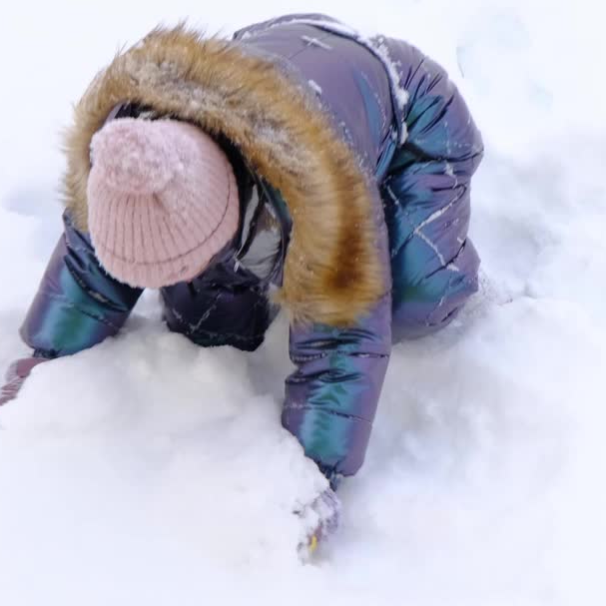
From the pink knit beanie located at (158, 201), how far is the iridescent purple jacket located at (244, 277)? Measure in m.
Around 0.4 m, point to point.
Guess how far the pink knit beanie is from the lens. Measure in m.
I'd say 1.2 m.
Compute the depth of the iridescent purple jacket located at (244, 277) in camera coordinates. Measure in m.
Around 1.6 m.
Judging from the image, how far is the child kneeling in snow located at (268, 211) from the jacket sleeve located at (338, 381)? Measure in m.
approx 0.3 m
